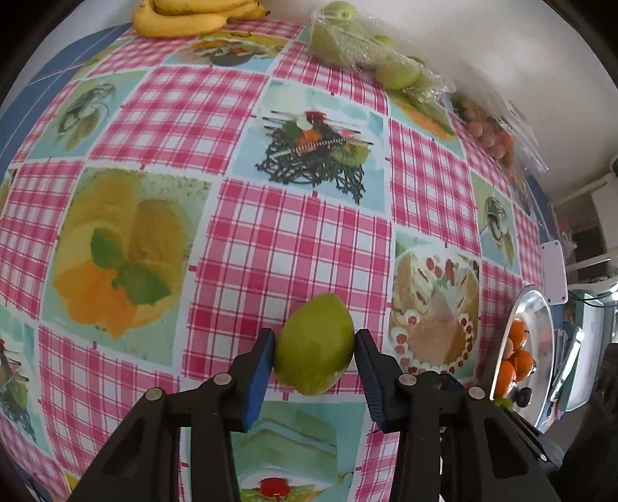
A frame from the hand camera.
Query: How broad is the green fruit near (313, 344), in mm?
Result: 38
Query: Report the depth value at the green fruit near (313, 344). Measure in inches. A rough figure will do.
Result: 4
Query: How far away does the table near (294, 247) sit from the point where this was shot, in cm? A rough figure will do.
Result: 14
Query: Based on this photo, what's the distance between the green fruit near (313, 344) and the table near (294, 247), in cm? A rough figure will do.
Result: 6
